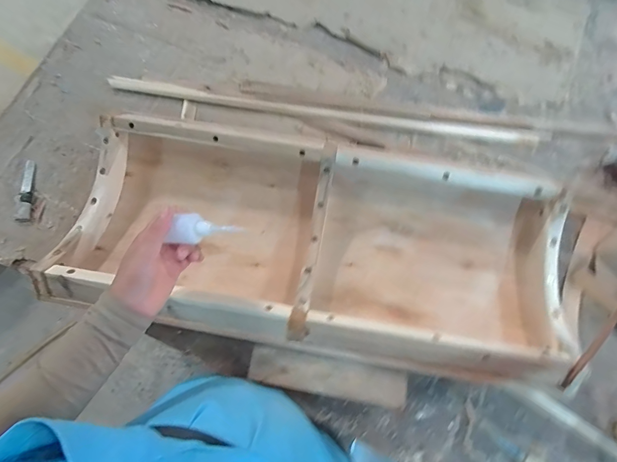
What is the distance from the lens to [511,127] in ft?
2.009

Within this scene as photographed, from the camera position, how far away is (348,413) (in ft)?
1.623

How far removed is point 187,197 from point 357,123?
1.064 ft

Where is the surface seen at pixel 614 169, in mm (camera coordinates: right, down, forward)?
(515, -104, 578)

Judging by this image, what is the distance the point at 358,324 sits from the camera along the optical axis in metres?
0.439

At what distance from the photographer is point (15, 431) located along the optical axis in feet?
0.737

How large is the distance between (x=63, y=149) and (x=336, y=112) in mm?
490

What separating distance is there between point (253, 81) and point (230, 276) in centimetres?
36.2

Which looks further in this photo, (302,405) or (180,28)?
(180,28)

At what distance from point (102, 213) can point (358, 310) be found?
16.48 inches

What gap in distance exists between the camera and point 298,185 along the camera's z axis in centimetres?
55.8

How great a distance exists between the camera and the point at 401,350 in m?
0.436

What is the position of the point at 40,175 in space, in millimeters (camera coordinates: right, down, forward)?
(-463, -97, 594)

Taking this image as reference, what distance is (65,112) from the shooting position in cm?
62.1

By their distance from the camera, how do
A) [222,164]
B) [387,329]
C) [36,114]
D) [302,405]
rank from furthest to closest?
[36,114]
[222,164]
[302,405]
[387,329]

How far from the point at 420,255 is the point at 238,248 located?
287mm

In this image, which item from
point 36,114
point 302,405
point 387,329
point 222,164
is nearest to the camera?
point 387,329

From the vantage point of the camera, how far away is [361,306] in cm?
49.7

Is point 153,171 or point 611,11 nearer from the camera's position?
point 153,171

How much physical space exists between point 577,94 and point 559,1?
0.682ft

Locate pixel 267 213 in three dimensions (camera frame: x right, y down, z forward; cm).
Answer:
(-6.8, -2.9, 56.4)

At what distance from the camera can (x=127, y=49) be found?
65.1 centimetres

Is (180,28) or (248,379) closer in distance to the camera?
(248,379)
